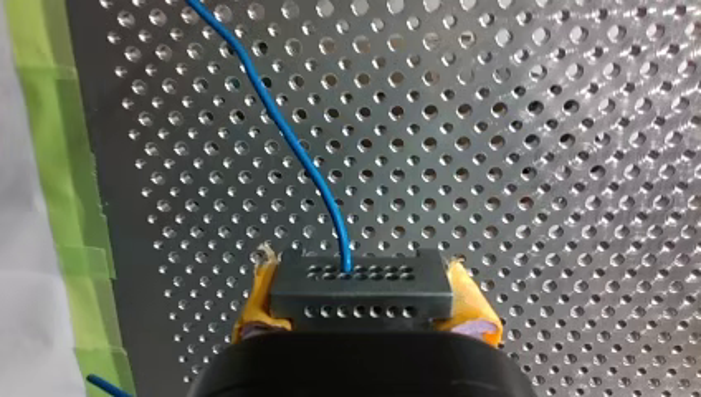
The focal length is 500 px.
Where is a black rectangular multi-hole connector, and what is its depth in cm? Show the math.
Pixel: (392, 295)
Edges: (271, 290), (450, 290)
Size in pixels = 450 − 271 = 179 px
True size ≈ 4.0 cm
Distance = focal length × true size / size in pixels = 500 × 4.0 / 179 = 11.2 cm
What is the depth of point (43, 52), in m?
0.310
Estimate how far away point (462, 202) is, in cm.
32.7
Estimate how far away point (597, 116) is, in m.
0.290
